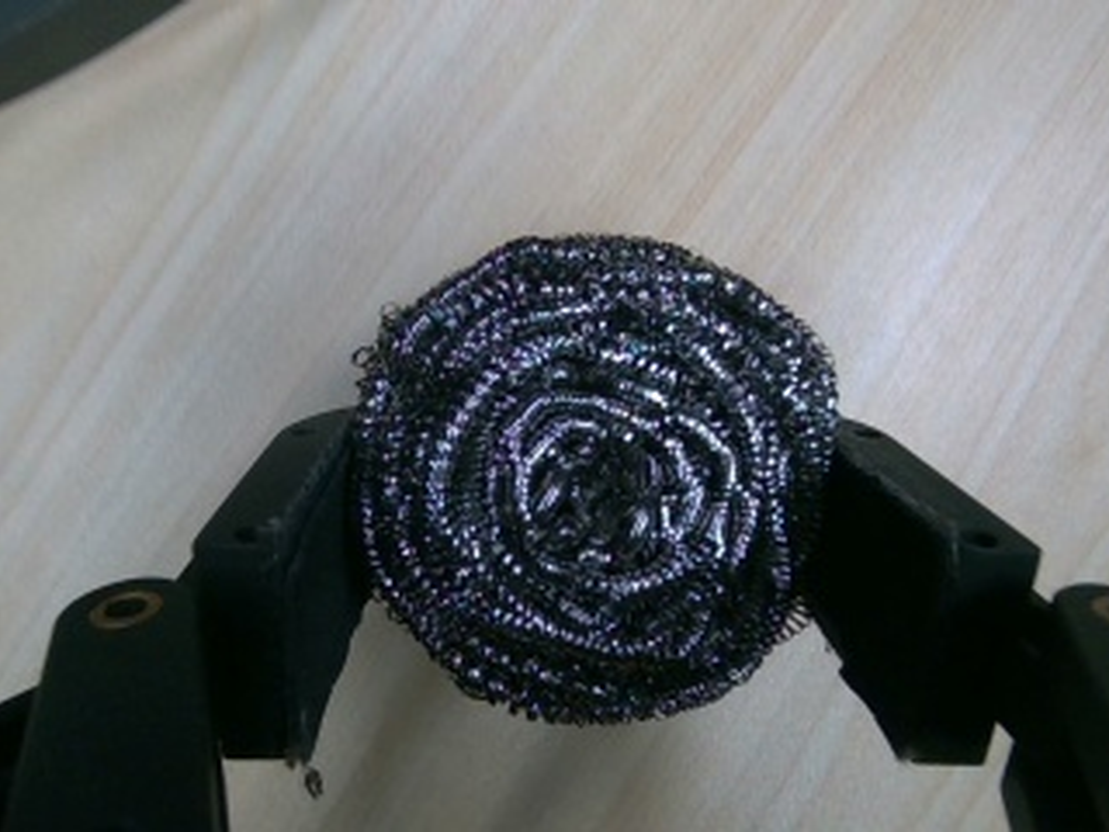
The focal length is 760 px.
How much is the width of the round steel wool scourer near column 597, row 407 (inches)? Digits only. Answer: 1.9
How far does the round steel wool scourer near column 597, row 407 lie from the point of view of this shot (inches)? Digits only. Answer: 2.9
